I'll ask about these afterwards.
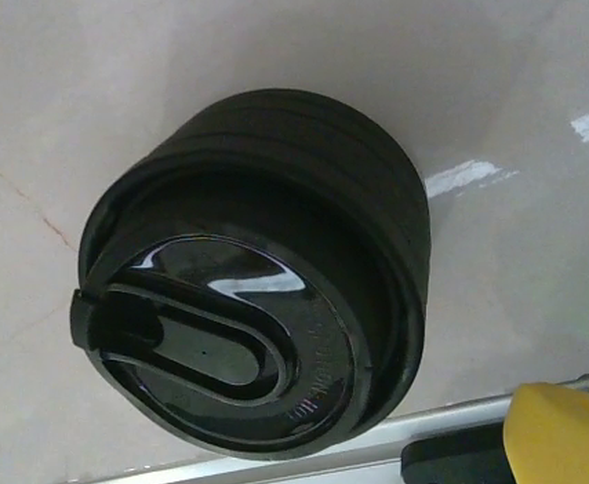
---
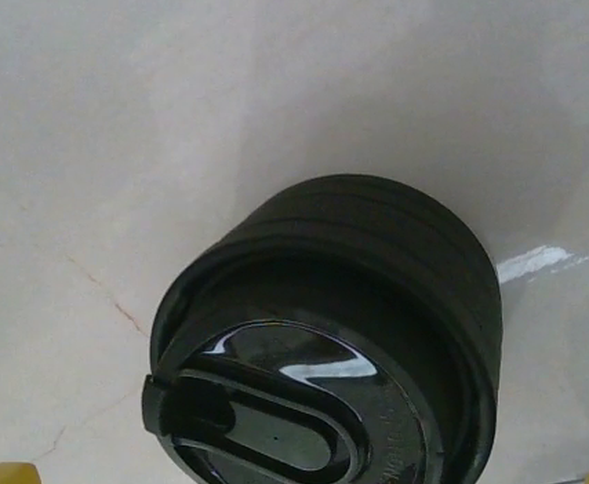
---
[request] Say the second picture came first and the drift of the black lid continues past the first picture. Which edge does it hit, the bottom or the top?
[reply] The top
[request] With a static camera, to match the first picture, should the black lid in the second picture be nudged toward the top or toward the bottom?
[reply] Toward the top
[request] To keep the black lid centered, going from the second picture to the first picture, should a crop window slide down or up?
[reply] Up
